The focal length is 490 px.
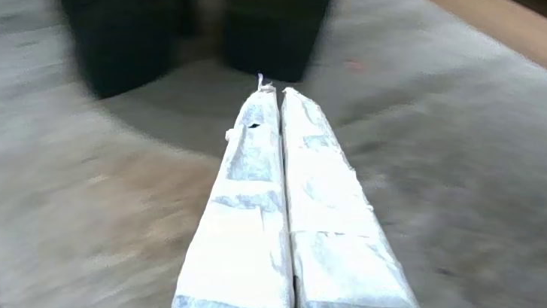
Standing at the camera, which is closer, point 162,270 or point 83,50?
point 162,270

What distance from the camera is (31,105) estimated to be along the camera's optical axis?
112.0 centimetres

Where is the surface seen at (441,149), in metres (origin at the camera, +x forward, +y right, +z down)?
(1.150, 0.379, -0.012)

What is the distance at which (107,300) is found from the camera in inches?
31.23

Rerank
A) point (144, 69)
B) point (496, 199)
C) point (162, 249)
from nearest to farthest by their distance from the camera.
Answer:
point (162, 249), point (496, 199), point (144, 69)

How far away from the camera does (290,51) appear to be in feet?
4.040

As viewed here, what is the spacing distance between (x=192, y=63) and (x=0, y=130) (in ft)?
1.678

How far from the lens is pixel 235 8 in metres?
1.179

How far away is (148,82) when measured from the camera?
47.67 inches

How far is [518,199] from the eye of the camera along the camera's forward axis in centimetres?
106.0

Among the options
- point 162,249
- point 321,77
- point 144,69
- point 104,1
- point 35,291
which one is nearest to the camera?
point 35,291

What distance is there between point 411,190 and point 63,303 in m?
0.704

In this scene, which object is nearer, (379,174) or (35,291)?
(35,291)

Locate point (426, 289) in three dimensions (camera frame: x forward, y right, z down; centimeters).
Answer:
(87.6, 26.1, 23.2)

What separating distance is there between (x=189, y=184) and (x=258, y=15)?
0.461m

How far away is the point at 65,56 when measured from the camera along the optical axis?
1.282 meters

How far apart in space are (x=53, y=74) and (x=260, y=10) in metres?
0.564

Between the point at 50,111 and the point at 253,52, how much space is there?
1.727ft

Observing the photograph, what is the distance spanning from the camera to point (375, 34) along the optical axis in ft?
4.949

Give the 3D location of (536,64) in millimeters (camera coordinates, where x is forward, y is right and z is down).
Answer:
(1467, 756, -262)

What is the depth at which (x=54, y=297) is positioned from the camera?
0.787 m

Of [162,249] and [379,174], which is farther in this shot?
[379,174]

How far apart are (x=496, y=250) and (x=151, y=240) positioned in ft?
2.114
